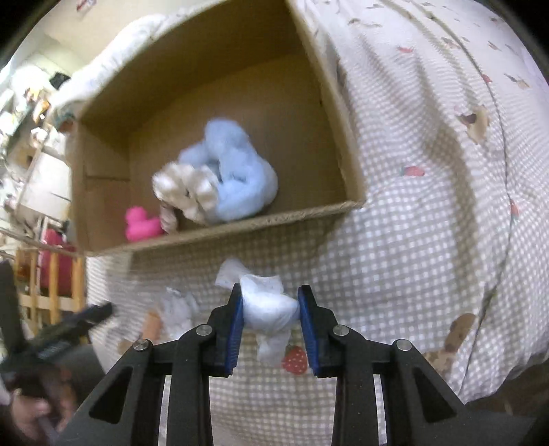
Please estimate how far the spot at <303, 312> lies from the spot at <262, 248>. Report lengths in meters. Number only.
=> 0.078
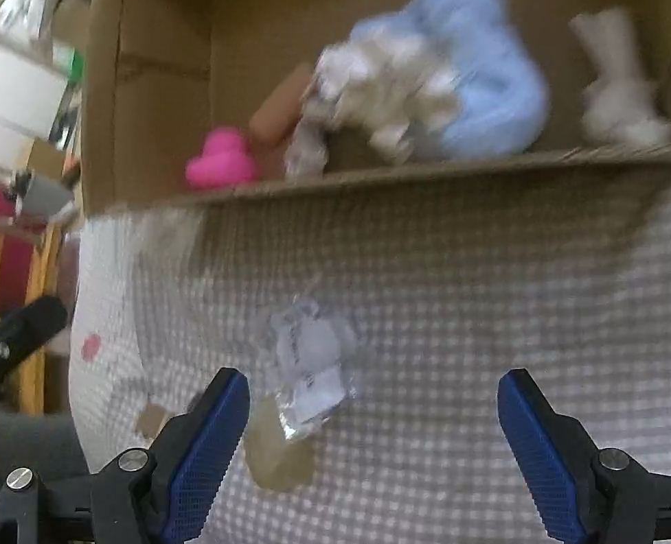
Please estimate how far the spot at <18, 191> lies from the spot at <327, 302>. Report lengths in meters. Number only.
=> 1.967
